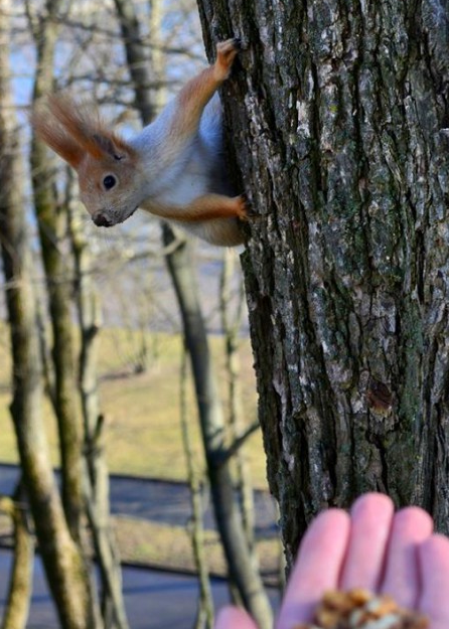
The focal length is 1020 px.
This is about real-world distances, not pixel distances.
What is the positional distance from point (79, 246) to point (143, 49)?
1.67m

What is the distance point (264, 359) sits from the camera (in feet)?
7.25

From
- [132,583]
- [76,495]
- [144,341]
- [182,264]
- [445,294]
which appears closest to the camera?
[445,294]

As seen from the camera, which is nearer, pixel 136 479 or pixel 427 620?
pixel 427 620

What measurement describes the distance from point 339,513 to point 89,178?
1.89 m

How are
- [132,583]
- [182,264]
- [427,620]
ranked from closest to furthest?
[427,620], [182,264], [132,583]

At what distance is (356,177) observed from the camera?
1.91 m

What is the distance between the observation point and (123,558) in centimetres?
1142

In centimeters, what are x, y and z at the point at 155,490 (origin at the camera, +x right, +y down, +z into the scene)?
(-85, 217, 1262)

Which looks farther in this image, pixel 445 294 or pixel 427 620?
pixel 445 294

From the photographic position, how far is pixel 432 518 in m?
1.97

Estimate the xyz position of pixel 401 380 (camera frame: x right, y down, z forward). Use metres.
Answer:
(0.34, 0.13, 1.98)

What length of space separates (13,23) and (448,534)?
7008mm

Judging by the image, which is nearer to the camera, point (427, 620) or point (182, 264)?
point (427, 620)

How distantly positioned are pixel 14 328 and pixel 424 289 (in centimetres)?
607

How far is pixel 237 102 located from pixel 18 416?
5735 mm

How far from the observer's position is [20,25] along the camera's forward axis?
850 cm

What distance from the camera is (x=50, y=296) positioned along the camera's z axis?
7797mm

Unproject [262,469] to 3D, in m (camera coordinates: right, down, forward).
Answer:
(0.47, 1.94, 12.75)

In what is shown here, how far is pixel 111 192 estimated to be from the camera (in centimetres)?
299

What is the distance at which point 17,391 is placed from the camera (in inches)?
296

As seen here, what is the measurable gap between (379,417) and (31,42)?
584 centimetres

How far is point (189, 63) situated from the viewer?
8007 millimetres
